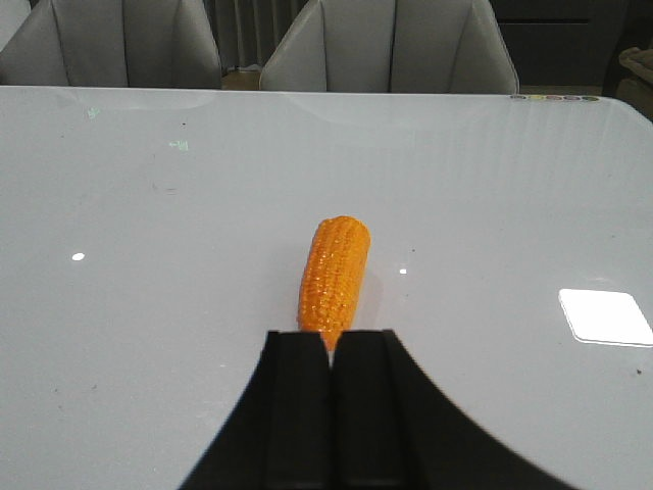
Operator: Find the real distance, not the image one, between pixel [571, 449] and pixel [471, 288]. Measure in cm. Answer in a sentence.
Robot: I'd say 14.5 cm.
Operator: Pixel [231, 252] is less than 30 cm from camera, true? (Y/N)
Robot: N
Operator: Of the two, pixel [505, 464] and pixel [405, 210], which is closest to the camera? Answer in a sentence.
Robot: Pixel [505, 464] is closer to the camera.
